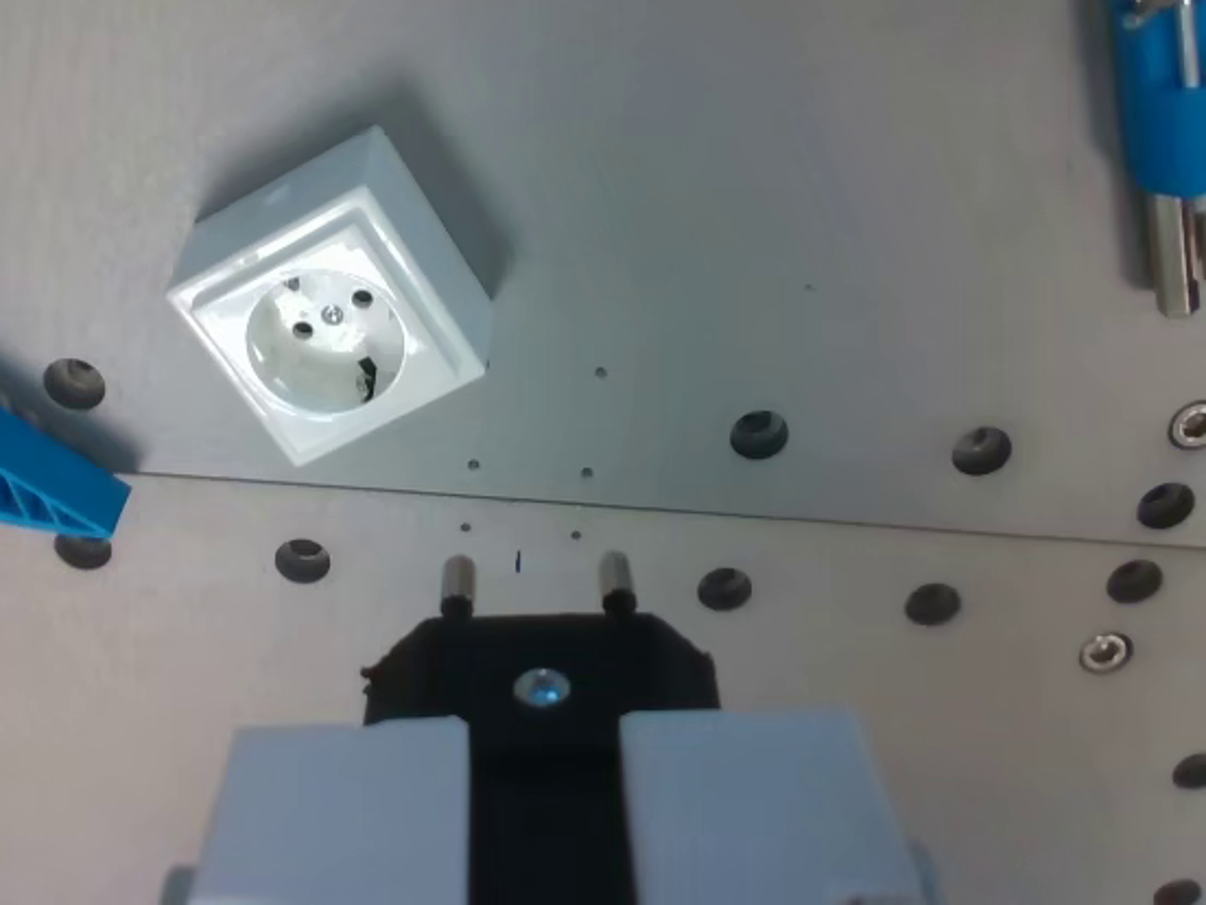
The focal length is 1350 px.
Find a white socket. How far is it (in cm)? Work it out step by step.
Pixel: (328, 294)
Edge pixels: (266, 187), (396, 418)
Apparent size = √((396 − 266)² + (418 − 187)²) = 265 px
Actual size ≈ 7.0 cm
Depth = focal length × actual size / apparent size = 1350 × 7.0 / 265 = 35.7 cm
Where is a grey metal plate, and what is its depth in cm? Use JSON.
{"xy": [757, 127], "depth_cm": 36.5}
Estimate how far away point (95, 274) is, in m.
0.383
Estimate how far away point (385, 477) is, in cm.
41.7
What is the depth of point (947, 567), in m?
0.438
